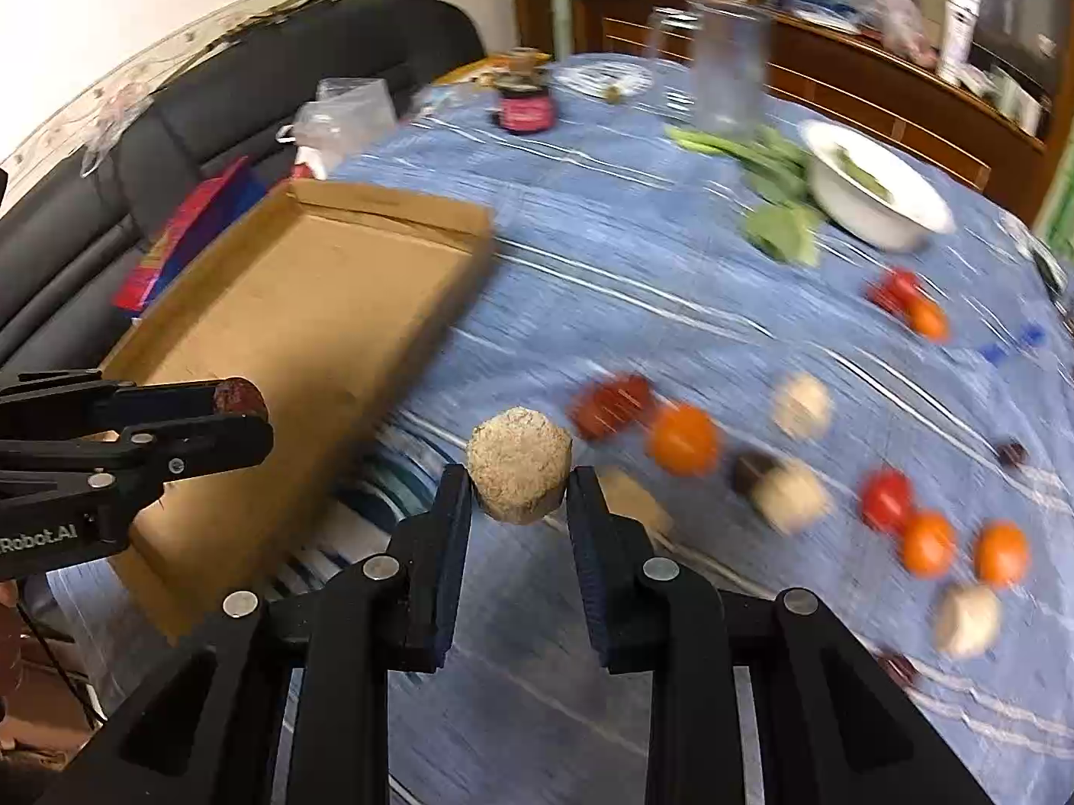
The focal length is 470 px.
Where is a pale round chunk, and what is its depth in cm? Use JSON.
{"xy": [519, 476], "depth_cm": 11.5}
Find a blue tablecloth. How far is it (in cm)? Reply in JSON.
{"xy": [674, 304], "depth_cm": 27.6}
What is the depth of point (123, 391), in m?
0.129
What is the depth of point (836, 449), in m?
0.203
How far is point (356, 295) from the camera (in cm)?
30.3
